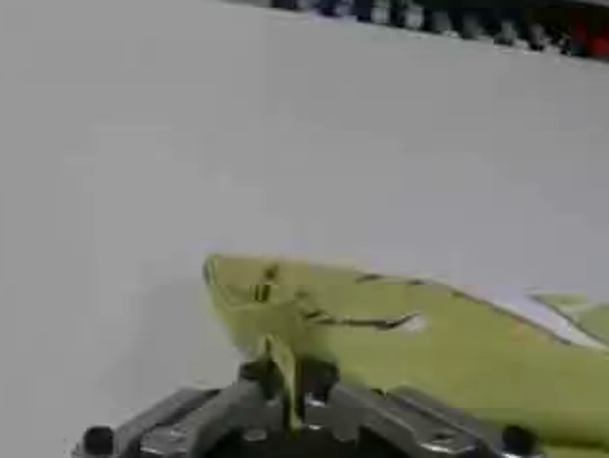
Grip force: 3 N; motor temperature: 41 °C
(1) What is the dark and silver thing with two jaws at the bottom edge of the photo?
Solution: It is the gripper that the camera is mounted with.
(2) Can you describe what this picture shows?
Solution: A robot gripper is pinching a piece of yellow-green cloth with dark markings that lies on a pale, plain surface.
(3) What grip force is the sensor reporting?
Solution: The grip force is 3 N.
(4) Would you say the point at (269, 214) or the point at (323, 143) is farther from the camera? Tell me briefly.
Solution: The point at (323, 143), I'd say.
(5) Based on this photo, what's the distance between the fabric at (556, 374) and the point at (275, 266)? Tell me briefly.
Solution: Roughly 11.6 centimeters.
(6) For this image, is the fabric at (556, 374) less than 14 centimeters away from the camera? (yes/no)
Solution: no
